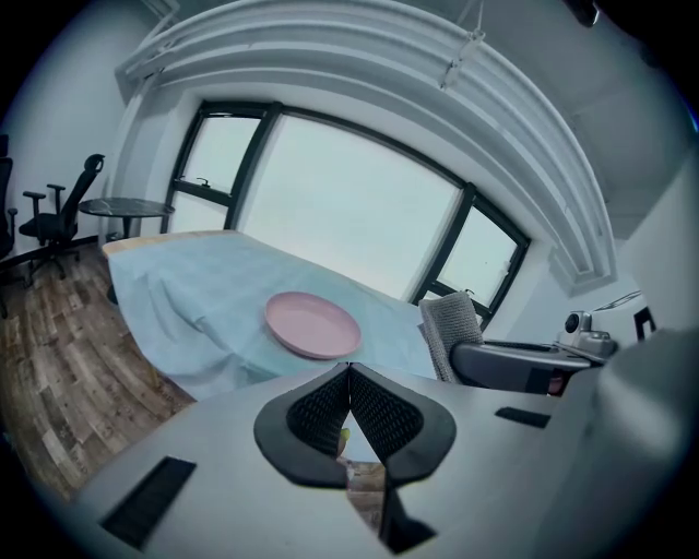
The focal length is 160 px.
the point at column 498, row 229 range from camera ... 117 cm.
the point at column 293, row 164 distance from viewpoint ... 109 cm.
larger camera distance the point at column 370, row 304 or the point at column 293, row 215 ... The point at column 293, row 215.
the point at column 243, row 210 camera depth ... 117 cm.
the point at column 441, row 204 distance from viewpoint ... 116 cm.
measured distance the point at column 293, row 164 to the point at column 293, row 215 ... 41 cm.
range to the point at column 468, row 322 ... 12 cm.
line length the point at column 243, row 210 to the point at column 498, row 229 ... 224 cm.
